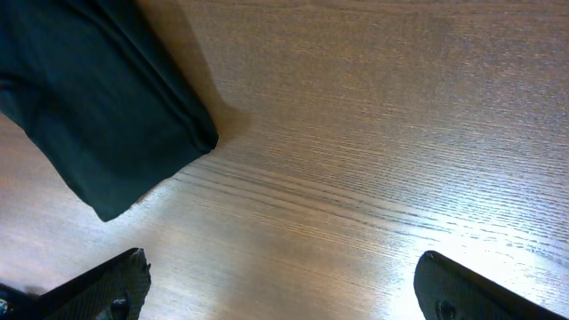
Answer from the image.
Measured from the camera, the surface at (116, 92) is 0.28 metres away.
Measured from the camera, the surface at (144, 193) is 0.32 metres away.
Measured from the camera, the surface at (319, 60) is 0.22 metres away.
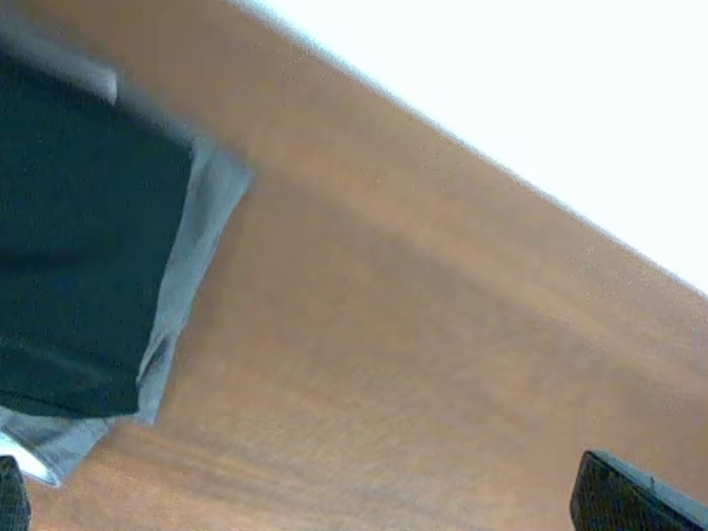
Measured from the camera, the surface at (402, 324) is 0.53 metres away.
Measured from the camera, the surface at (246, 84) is 0.52 metres away.
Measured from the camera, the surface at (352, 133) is 0.56 metres away.
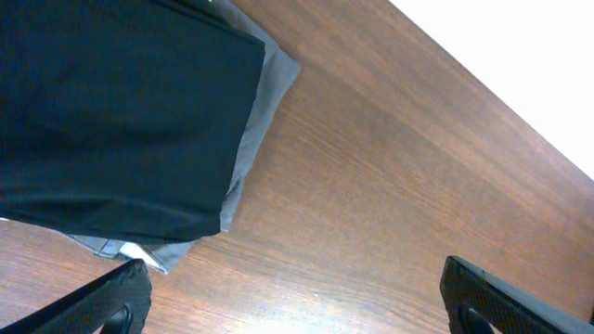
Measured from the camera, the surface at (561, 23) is 0.37 metres away.
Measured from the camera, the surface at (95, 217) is 0.21 metres away.
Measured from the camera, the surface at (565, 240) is 0.63 metres away.
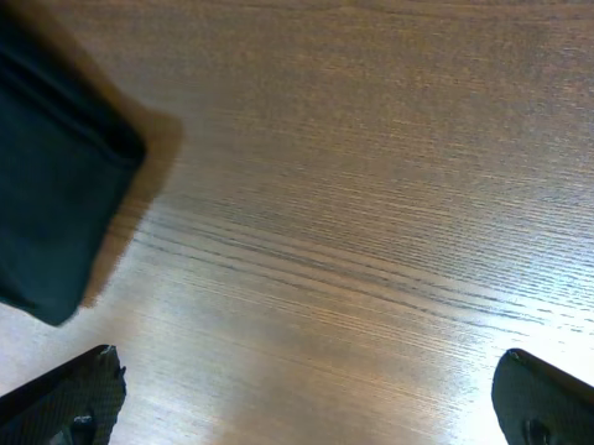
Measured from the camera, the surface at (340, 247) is 0.26 metres away.
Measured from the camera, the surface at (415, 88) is 0.21 metres away.
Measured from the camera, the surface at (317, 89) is 0.22 metres away.
